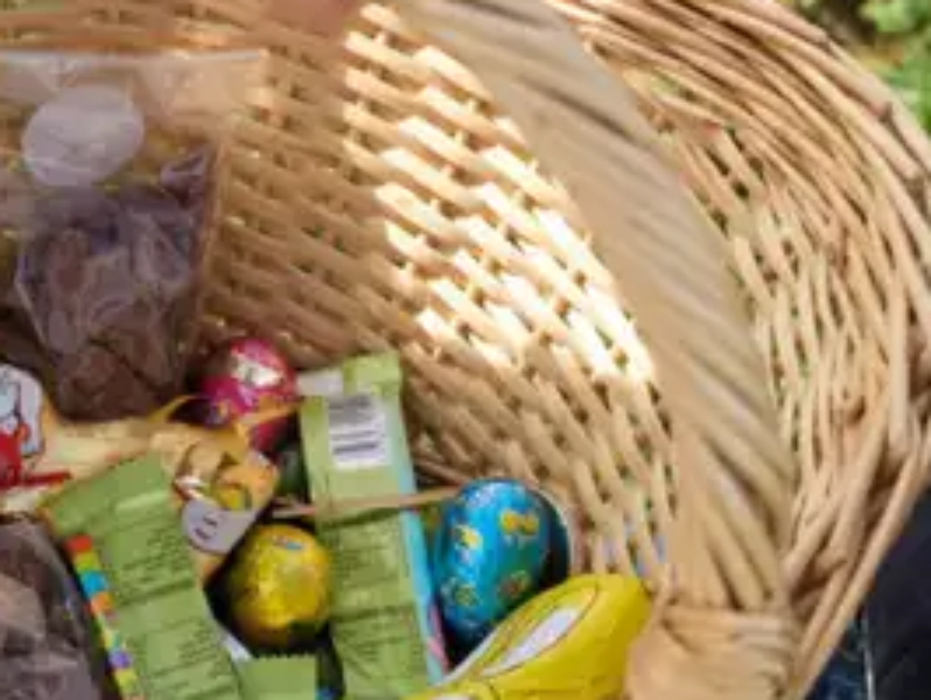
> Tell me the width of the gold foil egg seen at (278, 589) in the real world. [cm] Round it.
Roughly 3cm.
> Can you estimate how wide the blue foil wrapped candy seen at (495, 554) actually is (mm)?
Roughly 33mm.
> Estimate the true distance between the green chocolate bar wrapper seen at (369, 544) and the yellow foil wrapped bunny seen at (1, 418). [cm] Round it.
Roughly 11cm.
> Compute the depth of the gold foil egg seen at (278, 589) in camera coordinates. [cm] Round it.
Roughly 97cm.
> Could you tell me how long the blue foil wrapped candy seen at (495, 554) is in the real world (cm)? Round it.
Roughly 5cm.
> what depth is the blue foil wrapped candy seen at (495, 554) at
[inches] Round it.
Roughly 38in.
